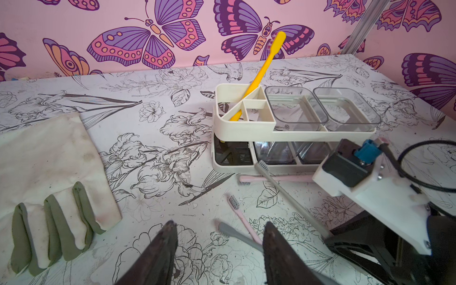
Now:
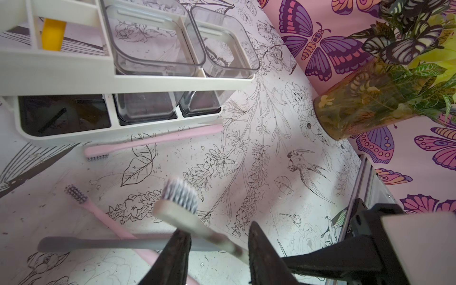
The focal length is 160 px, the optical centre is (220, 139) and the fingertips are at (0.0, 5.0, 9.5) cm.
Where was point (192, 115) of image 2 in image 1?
[309, 164]
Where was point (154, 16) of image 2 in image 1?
[287, 98]
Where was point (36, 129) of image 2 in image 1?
[219, 161]
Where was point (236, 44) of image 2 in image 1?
[352, 106]
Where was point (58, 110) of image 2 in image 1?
[228, 153]
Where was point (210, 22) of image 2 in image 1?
[327, 95]
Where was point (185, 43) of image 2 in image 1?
[308, 110]
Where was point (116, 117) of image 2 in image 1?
[256, 160]
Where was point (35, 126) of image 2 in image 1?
[219, 160]
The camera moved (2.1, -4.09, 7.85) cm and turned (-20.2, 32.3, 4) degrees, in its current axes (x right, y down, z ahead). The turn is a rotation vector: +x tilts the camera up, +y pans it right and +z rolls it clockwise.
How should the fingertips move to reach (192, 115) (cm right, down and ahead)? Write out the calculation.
In image 1: (309, 164)
Lens distortion: small
Corrected for the turn = (309, 164) rotated by (20.2, -32.3, -4) degrees = (210, 103)
Parallax in x = 210 - 192 = 18 px
Pixels from centre = 210 - 220 = -10 px
Depth = (focal length * move right - pixels from centre * move ahead) / parallax = (160 * 2.1 - (-10) * 7.85) / 18 = (336 - (-78.5)) / 18 = 414.5 / 18 = 23.0 cm
Right of the camera ~ -4.0 cm
Down from the camera ~ -3.2 cm
Offset = (right, down, depth) - fingertips = (-4.0, -3.2, 23.0) - (0.0, 5.0, 9.5) = (-4.0, -8.2, 13.5) cm
Between the fingers? no
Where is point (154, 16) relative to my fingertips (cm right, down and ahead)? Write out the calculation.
In image 1: (287, 98)
Lens distortion: small
Corrected for the turn = (287, 98) rotated by (20.2, -32.3, -4) degrees = (190, 31)
Parallax in x = 190 - 154 = 36 px
Pixels from centre = 190 - 220 = -30 px
Depth = (focal length * move right - pixels from centre * move ahead) / parallax = (160 * 2.1 - (-30) * 7.85) / 36 = (336 - (-235.5)) / 36 = 571.5 / 36 = 15.9 cm
Right of the camera ~ -6.5 cm
Down from the camera ~ -11.4 cm
Offset = (right, down, depth) - fingertips = (-6.5, -11.4, 15.9) - (0.0, 5.0, 9.5) = (-6.5, -16.4, 6.4) cm
Between the fingers? no
